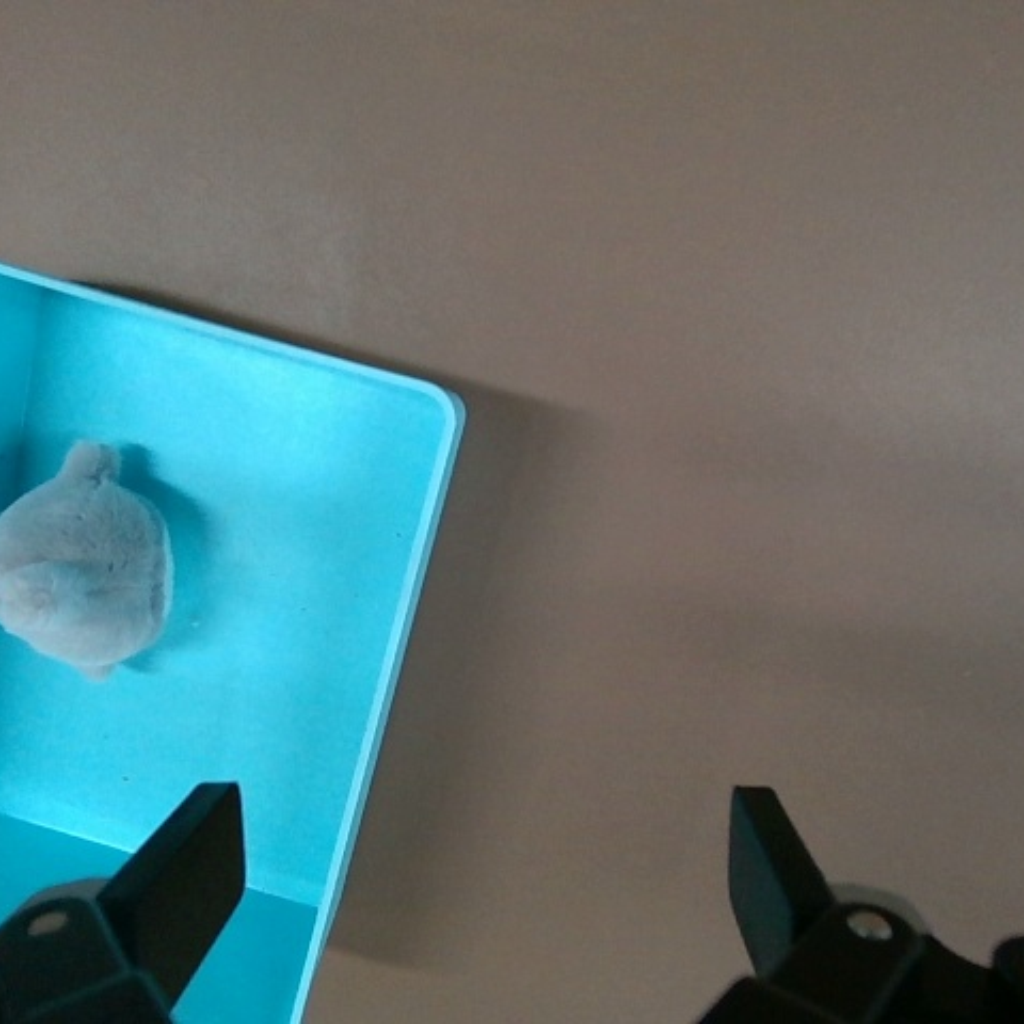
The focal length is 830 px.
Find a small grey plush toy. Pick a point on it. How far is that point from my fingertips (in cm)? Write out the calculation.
Where the fingertips would meet: pixel (486, 833), depth ≈ 16.4 cm
Small grey plush toy: pixel (73, 570), depth ≈ 35.1 cm
Ahead = object depth - fingertip depth = 35.1 - 16.4 = 18.7 cm
Right of the fingertips ≈ -18.8 cm
Down from the fingertips ≈ -4.1 cm
Distance = √(ahead² + right² + down²) = √(18.7² + (-18.8)² + (-4.1)²) = 26.8 cm
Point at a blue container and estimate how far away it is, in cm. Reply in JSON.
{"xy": [7, 777], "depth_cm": 46.4}
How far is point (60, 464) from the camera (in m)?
0.427
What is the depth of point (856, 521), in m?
0.410
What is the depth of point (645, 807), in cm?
44.7
